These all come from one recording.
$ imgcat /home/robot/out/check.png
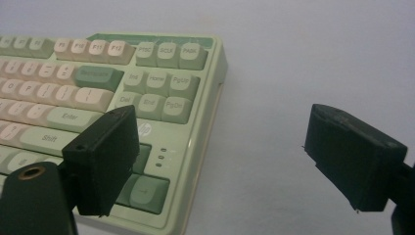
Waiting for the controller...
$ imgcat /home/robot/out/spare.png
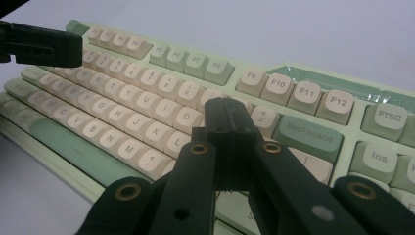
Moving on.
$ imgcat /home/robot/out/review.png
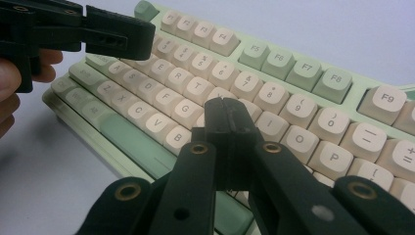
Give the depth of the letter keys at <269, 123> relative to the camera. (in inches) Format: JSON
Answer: {"result_in": 5.0}
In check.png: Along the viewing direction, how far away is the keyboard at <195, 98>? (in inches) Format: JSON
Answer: {"result_in": 5.9}
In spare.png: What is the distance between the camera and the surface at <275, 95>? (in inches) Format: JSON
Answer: {"result_in": 5.6}
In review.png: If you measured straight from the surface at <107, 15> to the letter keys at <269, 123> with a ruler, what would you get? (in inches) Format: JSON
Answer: {"result_in": 4.5}
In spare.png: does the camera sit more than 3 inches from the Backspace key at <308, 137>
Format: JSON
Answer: {"result": true}
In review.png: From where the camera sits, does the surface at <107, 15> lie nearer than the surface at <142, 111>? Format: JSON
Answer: {"result": true}
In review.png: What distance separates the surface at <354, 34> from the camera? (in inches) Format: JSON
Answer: {"result_in": 7.9}
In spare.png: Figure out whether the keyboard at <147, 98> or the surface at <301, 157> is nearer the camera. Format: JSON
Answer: {"result": "surface at <301, 157>"}
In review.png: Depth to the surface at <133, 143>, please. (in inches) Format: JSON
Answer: {"result_in": 5.5}
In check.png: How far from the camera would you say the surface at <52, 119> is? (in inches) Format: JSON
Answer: {"result_in": 6.1}
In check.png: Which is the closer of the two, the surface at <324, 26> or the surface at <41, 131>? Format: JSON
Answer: {"result": "surface at <41, 131>"}
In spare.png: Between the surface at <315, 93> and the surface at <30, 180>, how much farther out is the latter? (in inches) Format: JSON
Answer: {"result_in": 1.6}
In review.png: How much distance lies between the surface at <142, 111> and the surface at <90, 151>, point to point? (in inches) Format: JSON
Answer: {"result_in": 2.4}
